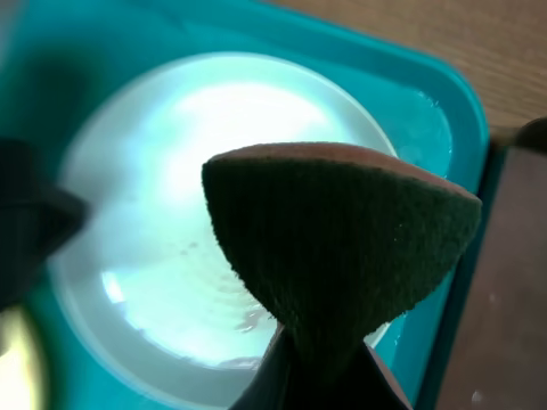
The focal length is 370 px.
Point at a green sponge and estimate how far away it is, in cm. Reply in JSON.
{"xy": [345, 228], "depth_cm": 6.7}
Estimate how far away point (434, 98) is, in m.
0.208
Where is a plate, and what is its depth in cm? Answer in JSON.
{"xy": [168, 319], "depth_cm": 20.2}
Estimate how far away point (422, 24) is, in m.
0.212
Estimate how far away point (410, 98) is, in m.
0.209
